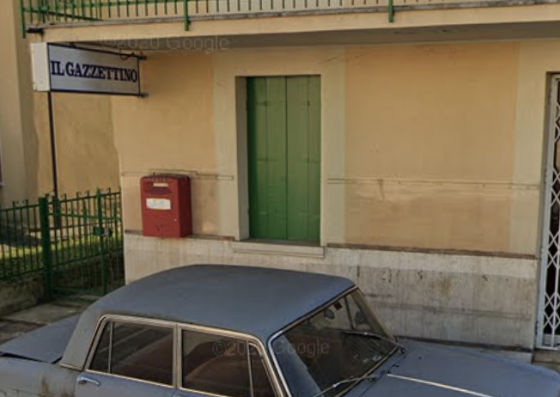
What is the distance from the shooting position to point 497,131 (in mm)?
7209

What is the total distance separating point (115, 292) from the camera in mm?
5080

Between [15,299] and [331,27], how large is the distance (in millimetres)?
5344

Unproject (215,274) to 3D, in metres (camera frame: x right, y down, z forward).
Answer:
(-0.48, 0.56, 5.36)

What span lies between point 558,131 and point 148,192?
419 cm

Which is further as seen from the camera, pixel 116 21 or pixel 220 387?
pixel 116 21

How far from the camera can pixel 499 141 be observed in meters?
7.22

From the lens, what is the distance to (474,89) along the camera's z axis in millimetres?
7220

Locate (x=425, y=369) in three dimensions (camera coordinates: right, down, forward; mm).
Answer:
(909, 1087, 4819)

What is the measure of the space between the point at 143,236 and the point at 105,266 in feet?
4.12

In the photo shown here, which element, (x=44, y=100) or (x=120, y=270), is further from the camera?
(x=44, y=100)

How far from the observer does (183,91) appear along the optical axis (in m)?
8.15

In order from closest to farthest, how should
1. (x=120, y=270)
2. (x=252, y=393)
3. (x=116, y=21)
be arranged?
1. (x=252, y=393)
2. (x=116, y=21)
3. (x=120, y=270)

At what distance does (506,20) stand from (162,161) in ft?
12.9

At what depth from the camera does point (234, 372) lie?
4.33 m

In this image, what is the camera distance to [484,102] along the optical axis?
23.7 ft

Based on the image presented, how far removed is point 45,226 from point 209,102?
2.93m

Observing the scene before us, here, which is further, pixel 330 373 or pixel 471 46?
pixel 471 46

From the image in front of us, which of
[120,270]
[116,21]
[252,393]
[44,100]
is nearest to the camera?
[252,393]

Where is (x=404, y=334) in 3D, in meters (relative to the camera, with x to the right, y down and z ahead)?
(1.24, 1.40, 7.72)

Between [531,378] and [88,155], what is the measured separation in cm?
1156

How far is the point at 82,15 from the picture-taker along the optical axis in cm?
746

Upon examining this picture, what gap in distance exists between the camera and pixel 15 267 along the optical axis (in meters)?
9.14
